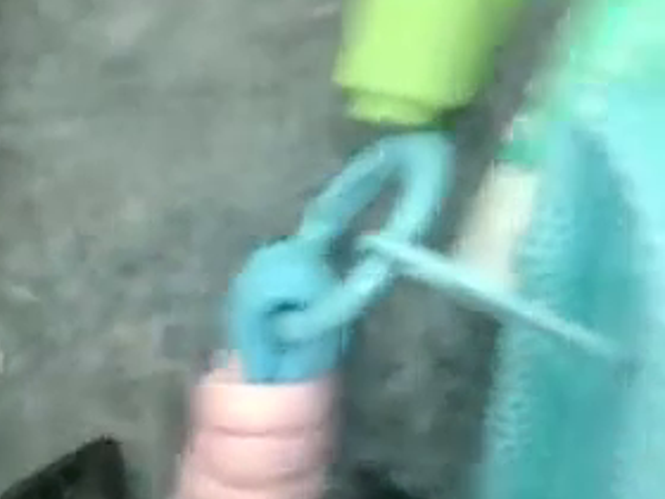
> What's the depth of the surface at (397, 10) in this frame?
101 mm
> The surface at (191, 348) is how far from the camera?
113 mm
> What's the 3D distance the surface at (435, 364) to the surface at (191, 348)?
27 mm
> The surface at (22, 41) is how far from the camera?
106 mm
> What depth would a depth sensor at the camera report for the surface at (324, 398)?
111 mm
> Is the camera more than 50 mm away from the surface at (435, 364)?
Yes
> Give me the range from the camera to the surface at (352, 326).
115 mm
